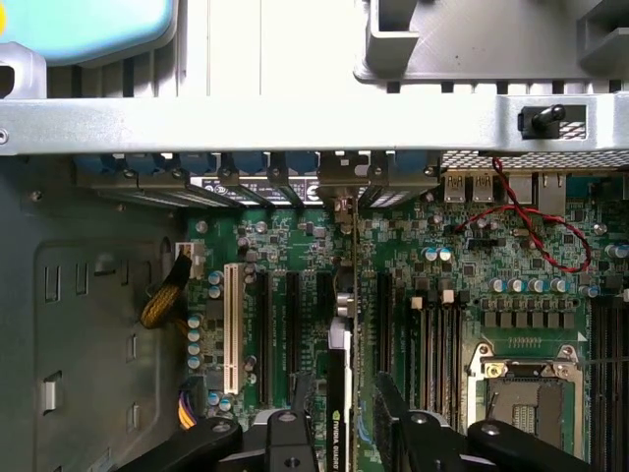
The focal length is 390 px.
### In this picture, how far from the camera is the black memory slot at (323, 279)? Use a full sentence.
The distance between the lens and the black memory slot at (323, 279) is 0.263 m.

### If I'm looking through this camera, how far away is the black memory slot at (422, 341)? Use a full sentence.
In camera coordinates, the black memory slot at (422, 341) has a depth of 0.250 m.

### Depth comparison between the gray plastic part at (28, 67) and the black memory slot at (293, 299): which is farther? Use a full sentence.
Between the gray plastic part at (28, 67) and the black memory slot at (293, 299), the more distant from the lens is the black memory slot.

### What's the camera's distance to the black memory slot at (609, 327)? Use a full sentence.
Measured from the camera, the black memory slot at (609, 327) is 0.256 m away.

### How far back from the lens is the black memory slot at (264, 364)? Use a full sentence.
Seen from the camera, the black memory slot at (264, 364) lies at a depth of 0.262 m.

